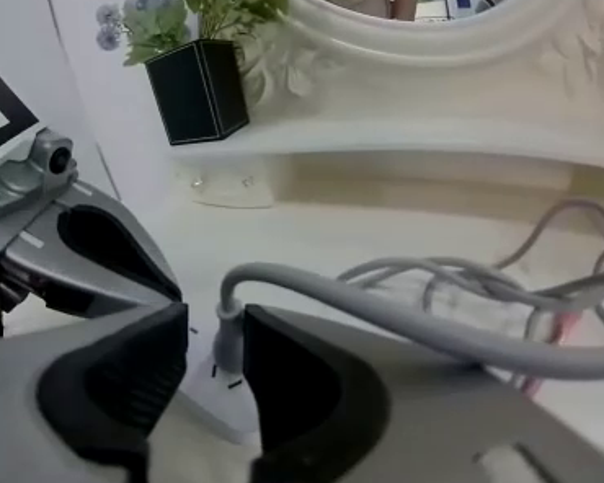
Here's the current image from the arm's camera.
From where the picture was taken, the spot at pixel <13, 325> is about 16 centimetres away.
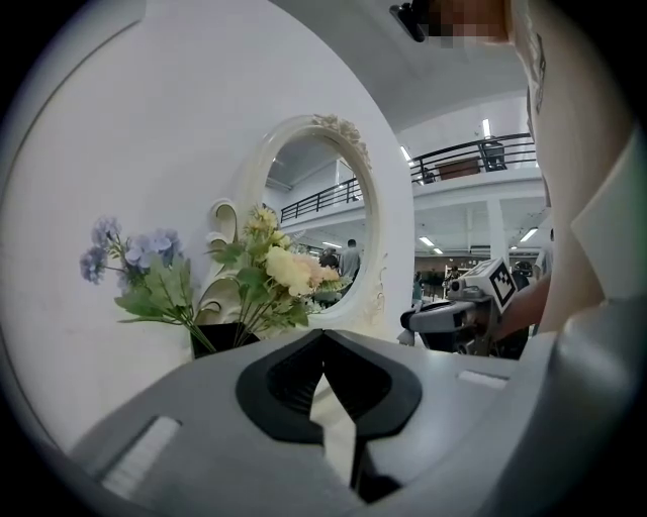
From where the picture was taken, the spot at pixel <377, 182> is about 65 centimetres away.
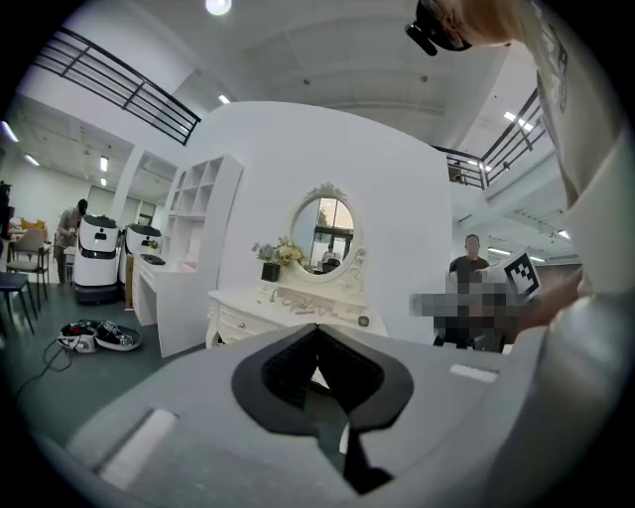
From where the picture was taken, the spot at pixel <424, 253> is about 86 centimetres away.
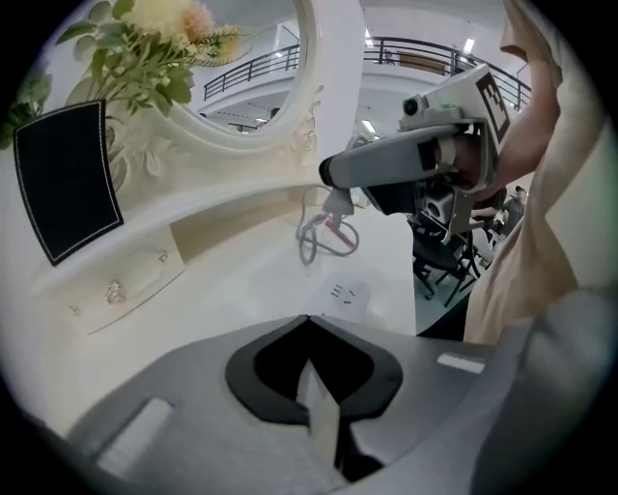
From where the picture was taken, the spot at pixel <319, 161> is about 57 centimetres away.
